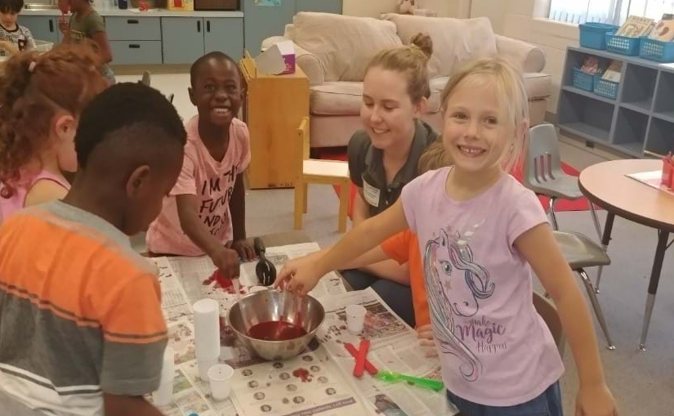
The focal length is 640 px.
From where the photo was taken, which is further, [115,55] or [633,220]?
[115,55]

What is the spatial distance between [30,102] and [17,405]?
2.43 feet

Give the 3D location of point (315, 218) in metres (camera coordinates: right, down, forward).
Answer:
(-0.13, 0.06, 3.79)

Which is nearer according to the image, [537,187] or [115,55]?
[537,187]

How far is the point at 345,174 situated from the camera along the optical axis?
355 centimetres

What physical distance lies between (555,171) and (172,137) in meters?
2.83

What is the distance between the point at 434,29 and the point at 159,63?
3293mm

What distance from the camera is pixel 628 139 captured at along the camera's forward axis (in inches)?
204

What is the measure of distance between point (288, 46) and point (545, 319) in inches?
124

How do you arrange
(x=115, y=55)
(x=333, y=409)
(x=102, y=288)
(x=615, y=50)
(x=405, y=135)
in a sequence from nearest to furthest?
(x=102, y=288) → (x=333, y=409) → (x=405, y=135) → (x=615, y=50) → (x=115, y=55)

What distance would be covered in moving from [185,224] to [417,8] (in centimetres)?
631

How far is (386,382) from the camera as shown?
1.24 m

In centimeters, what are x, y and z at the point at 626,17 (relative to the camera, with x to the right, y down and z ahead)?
(240, -158, 535)

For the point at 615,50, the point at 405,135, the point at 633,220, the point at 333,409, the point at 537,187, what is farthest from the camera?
the point at 615,50

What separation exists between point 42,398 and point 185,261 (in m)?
0.88

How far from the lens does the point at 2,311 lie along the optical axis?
860 millimetres

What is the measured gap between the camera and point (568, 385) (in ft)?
7.70

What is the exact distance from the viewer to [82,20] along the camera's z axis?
152 inches

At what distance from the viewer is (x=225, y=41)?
23.8 ft

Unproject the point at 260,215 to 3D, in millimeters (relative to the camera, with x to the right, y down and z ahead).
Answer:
(-452, 43, 3767)

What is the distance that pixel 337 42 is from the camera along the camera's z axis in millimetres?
5013

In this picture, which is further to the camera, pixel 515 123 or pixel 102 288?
pixel 515 123

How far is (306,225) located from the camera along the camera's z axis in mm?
3698
